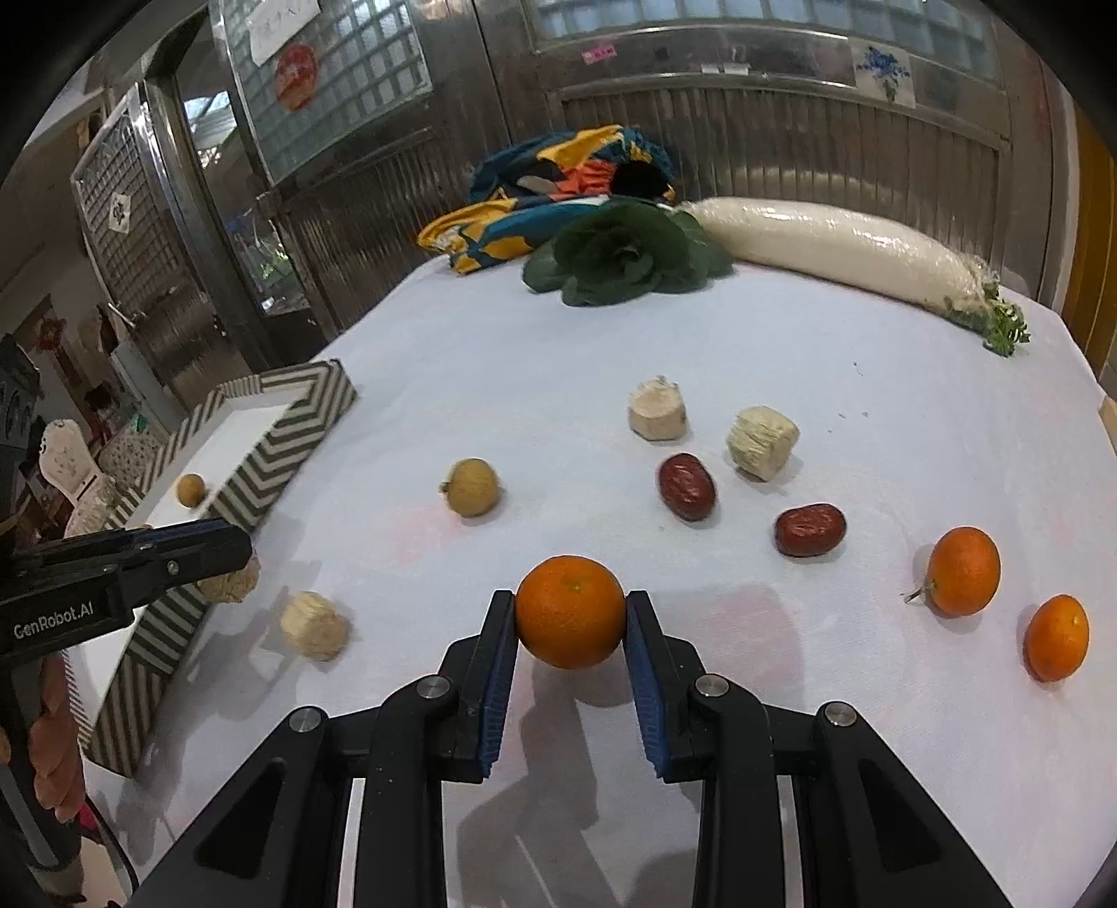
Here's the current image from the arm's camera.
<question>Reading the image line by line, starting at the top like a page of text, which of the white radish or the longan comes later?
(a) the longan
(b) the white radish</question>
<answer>(a) the longan</answer>
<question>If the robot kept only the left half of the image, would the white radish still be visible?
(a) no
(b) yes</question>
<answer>(a) no</answer>
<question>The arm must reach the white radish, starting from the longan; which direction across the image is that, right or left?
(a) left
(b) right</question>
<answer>(b) right</answer>
